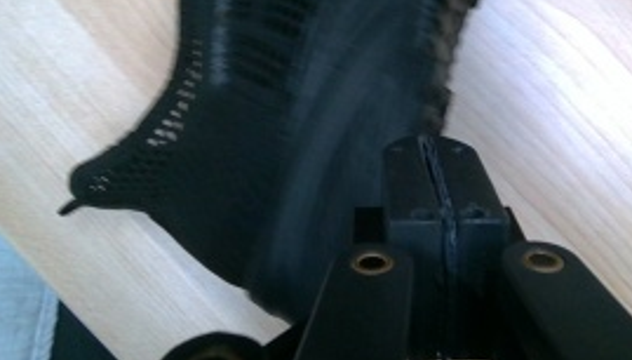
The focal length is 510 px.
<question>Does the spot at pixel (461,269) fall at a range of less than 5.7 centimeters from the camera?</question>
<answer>no</answer>
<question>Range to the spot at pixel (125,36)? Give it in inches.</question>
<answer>I'd say 8.8 inches.</answer>
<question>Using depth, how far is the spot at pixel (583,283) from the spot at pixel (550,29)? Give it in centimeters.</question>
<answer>About 18.2 centimeters apart.</answer>
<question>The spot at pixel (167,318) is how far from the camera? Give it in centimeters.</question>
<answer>22.8 centimeters, roughly.</answer>
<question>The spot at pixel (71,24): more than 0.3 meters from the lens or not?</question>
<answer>no</answer>
